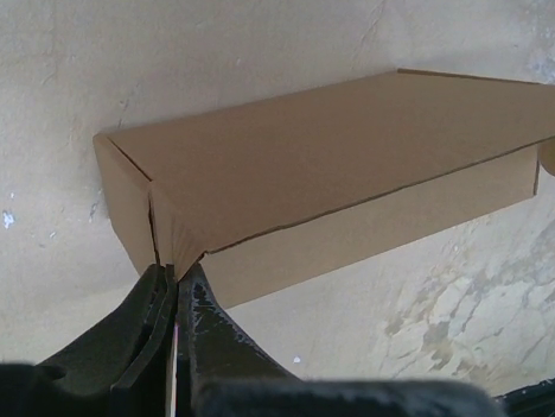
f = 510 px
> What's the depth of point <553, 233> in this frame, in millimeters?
435mm
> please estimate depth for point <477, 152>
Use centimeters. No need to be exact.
18cm
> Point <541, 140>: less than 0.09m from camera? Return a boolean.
false
